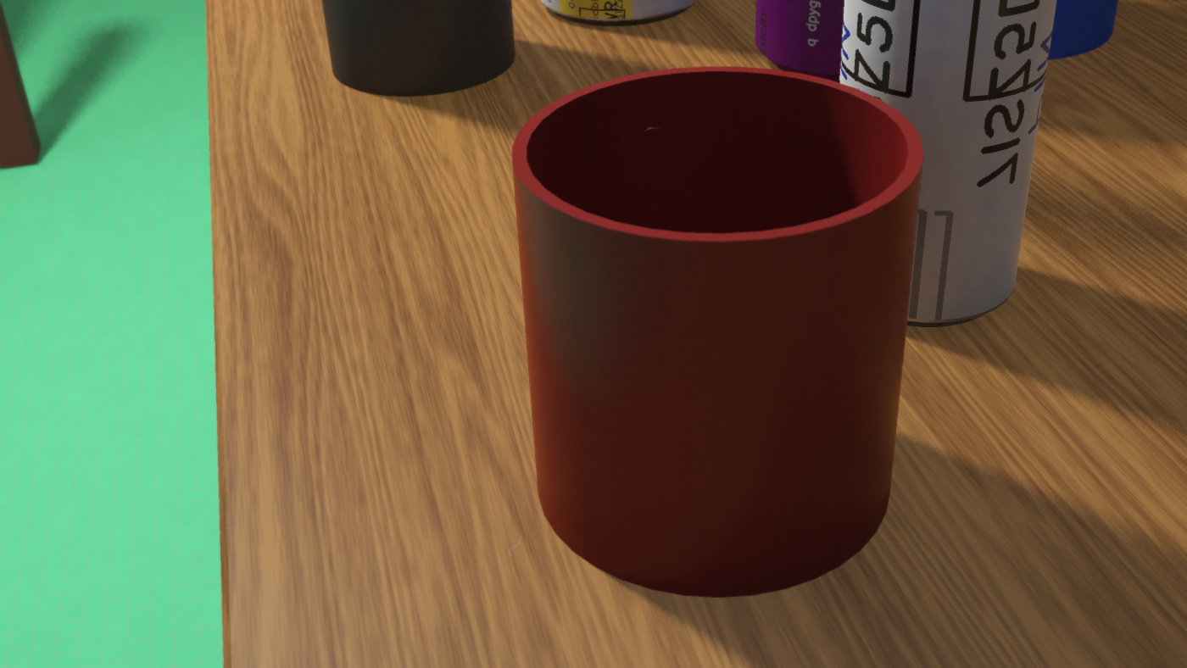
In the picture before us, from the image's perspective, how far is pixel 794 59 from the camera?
530mm

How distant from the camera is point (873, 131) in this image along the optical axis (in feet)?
0.98

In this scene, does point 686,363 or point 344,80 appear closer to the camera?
point 686,363

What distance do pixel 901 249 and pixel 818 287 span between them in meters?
0.02

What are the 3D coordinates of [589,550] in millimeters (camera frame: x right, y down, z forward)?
(-1, 48, 305)

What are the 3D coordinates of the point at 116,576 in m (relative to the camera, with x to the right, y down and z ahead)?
(-0.443, 0.226, 1.272)

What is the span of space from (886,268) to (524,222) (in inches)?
2.86

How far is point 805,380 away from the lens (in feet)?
0.88

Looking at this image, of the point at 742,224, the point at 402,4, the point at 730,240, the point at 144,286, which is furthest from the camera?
the point at 144,286

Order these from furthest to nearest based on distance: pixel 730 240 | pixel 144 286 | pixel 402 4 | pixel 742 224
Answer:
pixel 144 286
pixel 402 4
pixel 742 224
pixel 730 240

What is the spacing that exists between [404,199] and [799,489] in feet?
0.73

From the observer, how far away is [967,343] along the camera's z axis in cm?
37.6

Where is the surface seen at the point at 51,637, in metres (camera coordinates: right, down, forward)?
(-0.479, 0.268, 1.209)

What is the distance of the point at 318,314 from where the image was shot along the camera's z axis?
40.2 cm

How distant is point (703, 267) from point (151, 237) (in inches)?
67.03

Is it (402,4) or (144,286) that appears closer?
(402,4)

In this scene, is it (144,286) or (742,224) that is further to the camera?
(144,286)

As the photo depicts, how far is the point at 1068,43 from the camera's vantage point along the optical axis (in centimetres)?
54.2

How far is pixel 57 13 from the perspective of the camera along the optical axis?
2.63 m

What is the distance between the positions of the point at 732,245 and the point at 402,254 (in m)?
0.20

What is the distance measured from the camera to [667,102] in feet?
1.05

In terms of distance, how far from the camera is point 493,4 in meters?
0.54

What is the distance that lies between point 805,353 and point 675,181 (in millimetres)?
81
